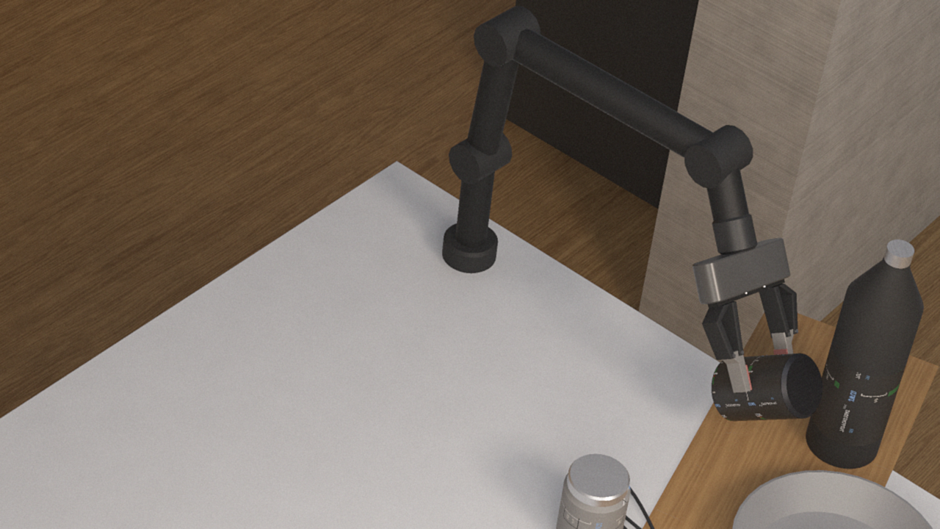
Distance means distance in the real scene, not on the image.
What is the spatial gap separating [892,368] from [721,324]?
206 millimetres

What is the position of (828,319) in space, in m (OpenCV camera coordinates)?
(0.696, 0.106, 3.933)

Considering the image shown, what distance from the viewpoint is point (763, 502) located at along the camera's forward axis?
2.31 m

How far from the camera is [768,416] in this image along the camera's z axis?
2.30 metres

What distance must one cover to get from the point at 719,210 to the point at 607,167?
188.8 cm

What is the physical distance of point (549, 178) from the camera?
4182 mm

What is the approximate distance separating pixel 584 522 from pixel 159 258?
185.1 centimetres

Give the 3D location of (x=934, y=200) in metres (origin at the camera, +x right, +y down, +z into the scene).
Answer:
(0.945, -0.129, 4.114)

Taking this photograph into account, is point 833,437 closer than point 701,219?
Yes

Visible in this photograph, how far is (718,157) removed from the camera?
2.26m

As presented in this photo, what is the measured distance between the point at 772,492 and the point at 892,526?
5.63 inches

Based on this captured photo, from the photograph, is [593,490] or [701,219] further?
[701,219]

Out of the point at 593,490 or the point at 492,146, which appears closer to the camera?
the point at 593,490

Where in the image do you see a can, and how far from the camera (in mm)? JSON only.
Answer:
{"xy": [771, 389], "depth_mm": 2271}

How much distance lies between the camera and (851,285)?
89.71 inches

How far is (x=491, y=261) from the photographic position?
260.0cm

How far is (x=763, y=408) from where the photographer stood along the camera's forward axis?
2.29 m

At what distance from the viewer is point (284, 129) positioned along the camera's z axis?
13.864 ft

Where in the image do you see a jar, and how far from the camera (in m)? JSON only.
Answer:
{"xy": [594, 494], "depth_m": 2.199}
